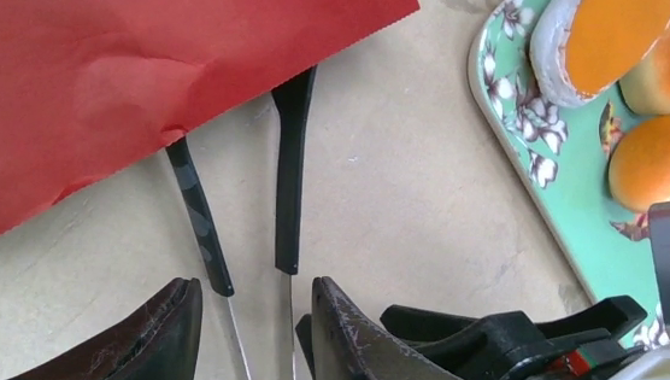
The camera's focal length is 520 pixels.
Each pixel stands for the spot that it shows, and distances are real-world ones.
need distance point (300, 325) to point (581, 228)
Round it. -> roughly 25 centimetres
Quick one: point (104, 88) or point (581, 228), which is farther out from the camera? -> point (581, 228)
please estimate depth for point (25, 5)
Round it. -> roughly 17 centimetres
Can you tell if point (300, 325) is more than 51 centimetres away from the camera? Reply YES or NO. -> NO
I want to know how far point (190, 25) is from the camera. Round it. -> roughly 20 centimetres
